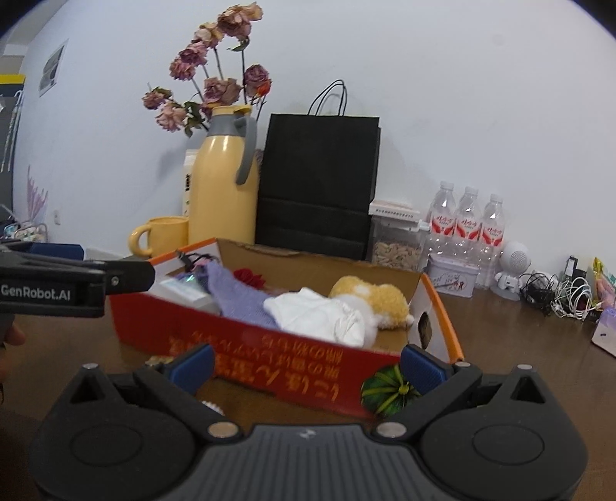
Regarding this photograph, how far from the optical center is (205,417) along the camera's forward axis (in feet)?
0.197

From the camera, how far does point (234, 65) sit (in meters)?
0.643

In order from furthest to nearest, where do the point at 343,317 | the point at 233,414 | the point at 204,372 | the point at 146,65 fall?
the point at 146,65 > the point at 343,317 > the point at 233,414 > the point at 204,372

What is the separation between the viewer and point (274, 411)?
0.209 meters

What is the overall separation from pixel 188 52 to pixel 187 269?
1.550ft

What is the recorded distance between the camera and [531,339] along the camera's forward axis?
1.184 feet

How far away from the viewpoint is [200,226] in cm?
51.3

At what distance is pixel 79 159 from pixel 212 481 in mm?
1514

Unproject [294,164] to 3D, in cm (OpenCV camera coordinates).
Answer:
(-3.1, -24.6, 58.5)

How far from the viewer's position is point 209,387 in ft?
0.733

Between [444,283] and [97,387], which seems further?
[444,283]

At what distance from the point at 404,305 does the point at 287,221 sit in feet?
1.167

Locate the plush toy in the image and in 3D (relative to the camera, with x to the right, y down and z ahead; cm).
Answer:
(375,299), at (7.8, 2.5, 33.2)

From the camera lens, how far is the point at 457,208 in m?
0.589

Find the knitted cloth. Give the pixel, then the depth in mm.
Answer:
[241,299], 285 mm

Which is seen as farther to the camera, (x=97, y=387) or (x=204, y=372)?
(x=204, y=372)

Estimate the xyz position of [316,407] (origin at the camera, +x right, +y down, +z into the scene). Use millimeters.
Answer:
(6, 104, 215)

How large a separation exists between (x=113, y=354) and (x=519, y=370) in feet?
1.048

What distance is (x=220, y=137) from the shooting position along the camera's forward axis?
474mm
